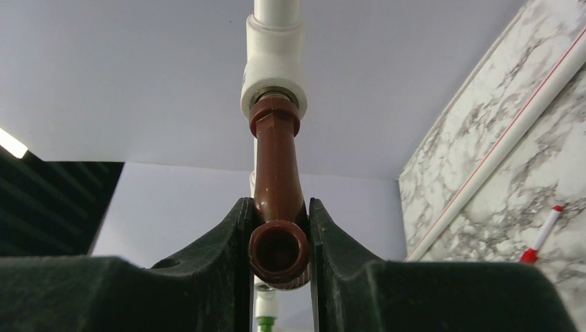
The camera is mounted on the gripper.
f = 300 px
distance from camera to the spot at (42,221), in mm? That's 2058 millimeters.
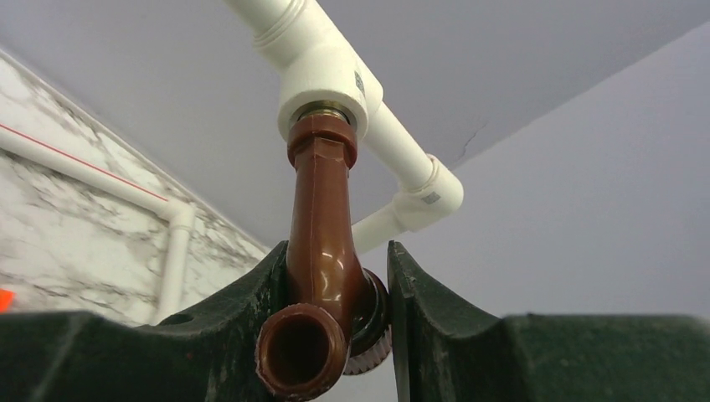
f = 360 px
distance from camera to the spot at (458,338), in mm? That's 42 millimeters.
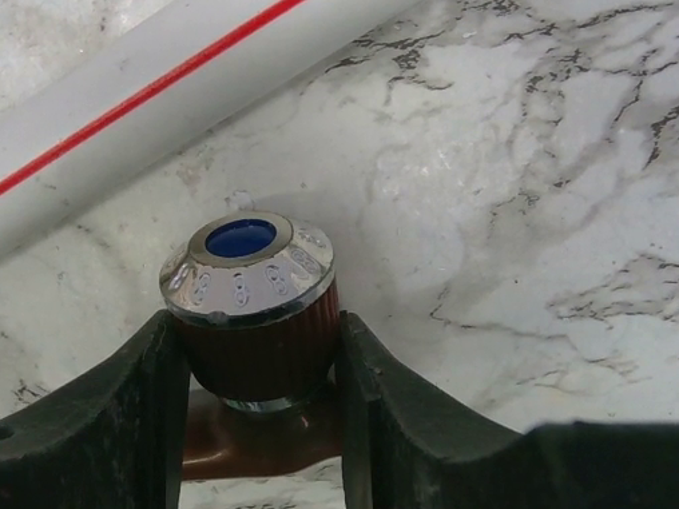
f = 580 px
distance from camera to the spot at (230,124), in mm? That's 136 millimeters.
